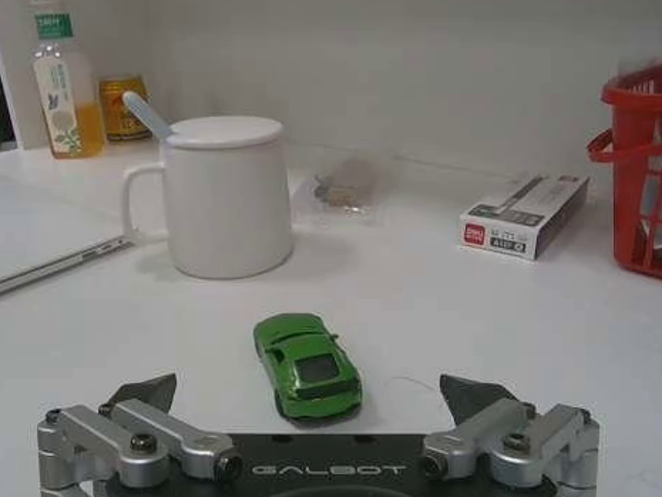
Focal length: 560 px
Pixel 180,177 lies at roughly 36 cm from the camera.
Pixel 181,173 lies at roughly 35 cm from the camera.
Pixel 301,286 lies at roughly 37 cm from the camera.
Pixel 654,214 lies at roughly 36 cm from the camera.
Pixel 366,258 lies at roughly 41 cm from the camera.
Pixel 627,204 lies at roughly 37 cm from the camera.
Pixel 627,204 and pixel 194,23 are 65 cm apart.
